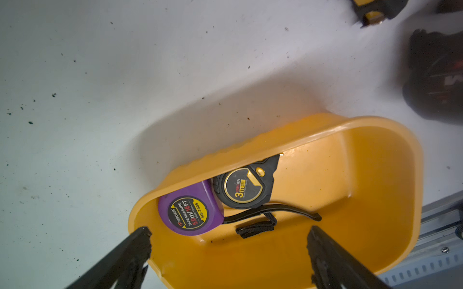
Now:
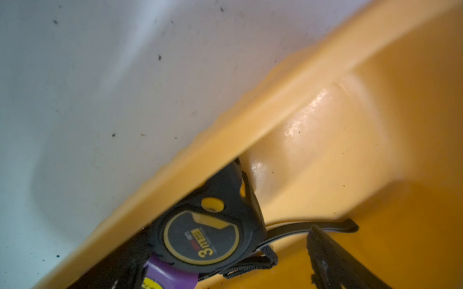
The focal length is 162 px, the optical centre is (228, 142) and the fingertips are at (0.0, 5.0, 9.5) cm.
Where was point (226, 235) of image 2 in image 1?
[255, 190]
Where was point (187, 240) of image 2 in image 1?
[236, 183]
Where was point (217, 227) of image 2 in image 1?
[253, 184]
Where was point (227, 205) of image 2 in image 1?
[265, 175]
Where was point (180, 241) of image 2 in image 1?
[232, 182]
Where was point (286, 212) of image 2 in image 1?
[284, 197]
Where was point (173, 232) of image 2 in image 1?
[233, 176]
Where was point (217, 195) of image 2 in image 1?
[263, 168]
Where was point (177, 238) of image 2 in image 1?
[232, 180]
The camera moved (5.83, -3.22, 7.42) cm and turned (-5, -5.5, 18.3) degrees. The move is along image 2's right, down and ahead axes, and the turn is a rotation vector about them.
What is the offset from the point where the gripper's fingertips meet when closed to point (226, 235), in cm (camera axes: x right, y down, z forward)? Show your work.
Same point in image 1: (255, 190)
Lens distortion: small
Without the rotation = (255, 190) rotated by (5, 5.5, -18.3) degrees = (282, 163)
Shift in y = 163 − 235 = -72 px
Pixels from centre = 163 − 142 = 21 px
Depth = (focal length × move down − pixels from centre × move ahead) ÷ shift = (162 × (-3.22) − 21 × 7.42) ÷ (-72) = (-521.64 − 155.82) ÷ (-72) = -677.46 ÷ (-72) = 9.4 cm
Right of the camera ≈ -0.1 cm
Down from the camera ≈ 5.0 cm
Offset = (right, down, depth) − fingertips = (-0.1, 5.0, 9.4) − (0.0, 5.0, 9.5) = (-0.1, 0.0, -0.1) cm
Would the fingertips close on that exact spot? yes
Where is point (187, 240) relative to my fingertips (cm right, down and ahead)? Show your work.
Same point in image 1: (236, 183)
Lens distortion: small
Without the rotation = (236, 183) rotated by (5, 5.5, -18.3) degrees = (261, 162)
Shift in y = 162 − 240 = -78 px
Pixels from centre = 162 − 142 = 20 px
Depth = (focal length × move down − pixels from centre × move ahead) ÷ shift = (162 × (-3.22) − 20 × 7.42) ÷ (-78) = (-521.64 − 148.4) ÷ (-78) = -670.04 ÷ (-78) = 8.6 cm
Right of the camera ≈ -2.2 cm
Down from the camera ≈ 4.9 cm
Offset = (right, down, depth) − fingertips = (-2.2, 4.9, 8.6) − (0.0, 5.0, 9.5) = (-2.2, -0.1, -0.9) cm
Would the fingertips close on that exact spot? maybe
